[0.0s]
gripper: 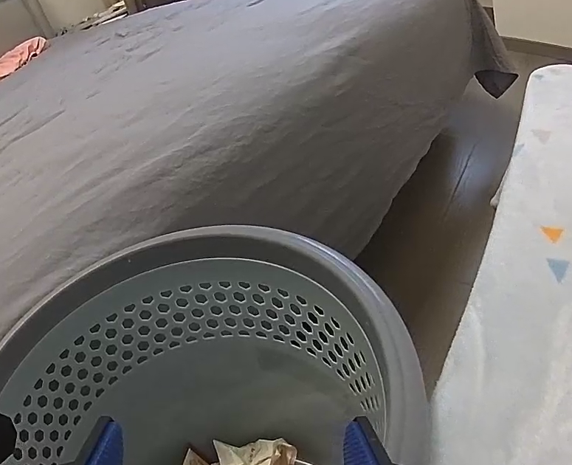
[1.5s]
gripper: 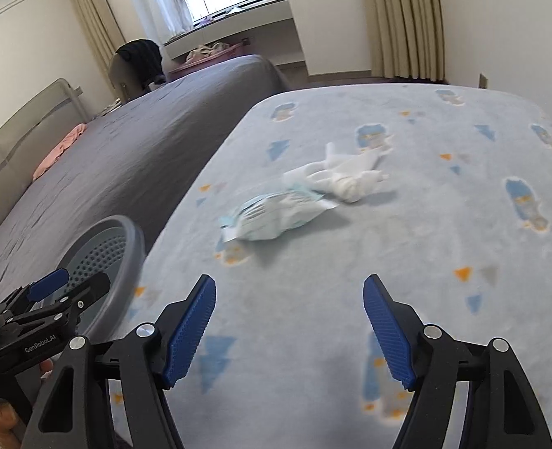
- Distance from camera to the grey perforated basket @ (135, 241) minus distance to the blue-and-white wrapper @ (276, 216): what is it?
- 0.073 m
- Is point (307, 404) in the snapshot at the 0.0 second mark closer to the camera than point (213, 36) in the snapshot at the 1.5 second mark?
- Yes
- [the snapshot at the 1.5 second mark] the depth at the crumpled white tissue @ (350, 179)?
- 0.253 m
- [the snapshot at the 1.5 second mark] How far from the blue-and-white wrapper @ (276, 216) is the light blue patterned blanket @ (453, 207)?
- 0.187 m
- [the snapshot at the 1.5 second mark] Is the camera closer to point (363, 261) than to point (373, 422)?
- No
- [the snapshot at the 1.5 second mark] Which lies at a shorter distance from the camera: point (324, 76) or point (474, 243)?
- Point (474, 243)
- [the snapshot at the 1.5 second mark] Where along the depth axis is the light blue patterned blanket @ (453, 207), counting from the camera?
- 0.219 m
